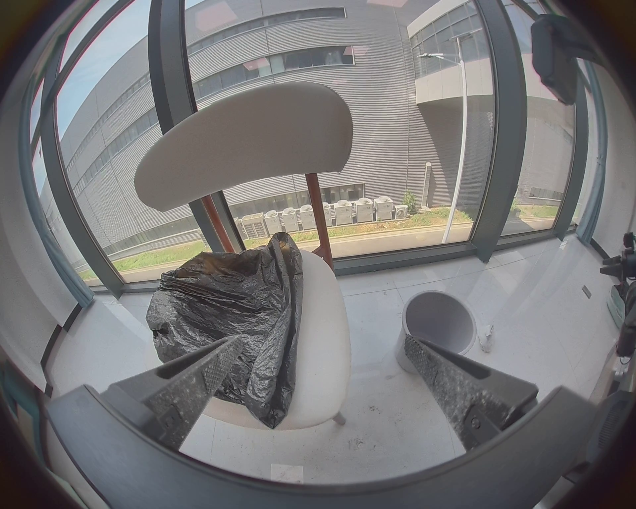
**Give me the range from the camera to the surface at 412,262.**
89.7 cm from the camera.

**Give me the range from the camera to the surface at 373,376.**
51.3 cm from the camera.

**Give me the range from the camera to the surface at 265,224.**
84.0 cm from the camera.

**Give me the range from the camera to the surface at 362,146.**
63.1 cm from the camera.

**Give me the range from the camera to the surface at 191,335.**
18.1 cm from the camera.

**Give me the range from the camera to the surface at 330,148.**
25.8 cm from the camera.

